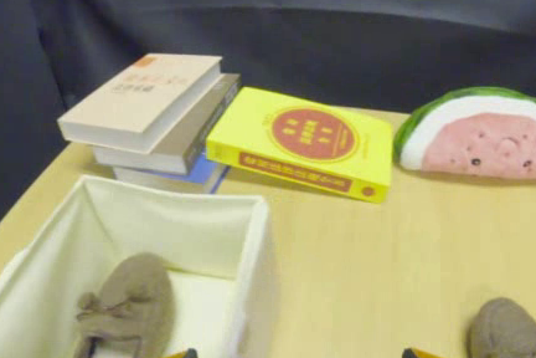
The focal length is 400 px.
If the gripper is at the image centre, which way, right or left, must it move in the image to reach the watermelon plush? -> Right.
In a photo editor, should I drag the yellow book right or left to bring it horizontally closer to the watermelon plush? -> Right.
